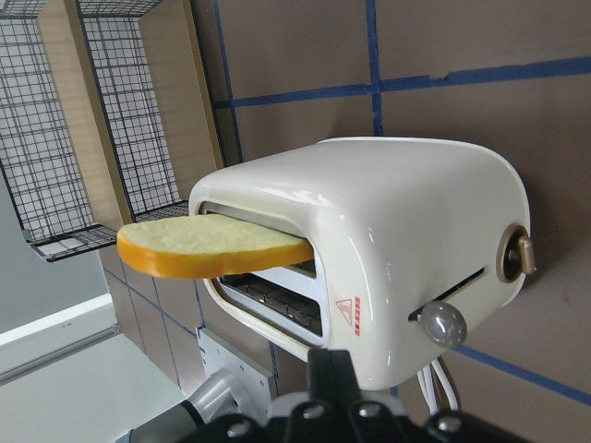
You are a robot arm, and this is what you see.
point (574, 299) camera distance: 0.302 meters
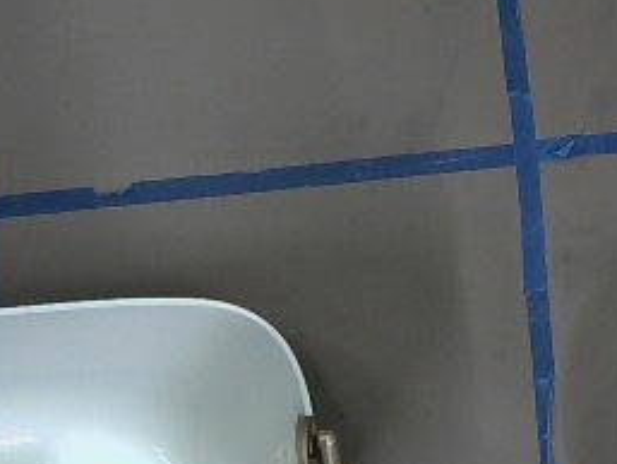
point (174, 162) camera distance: 0.502 meters
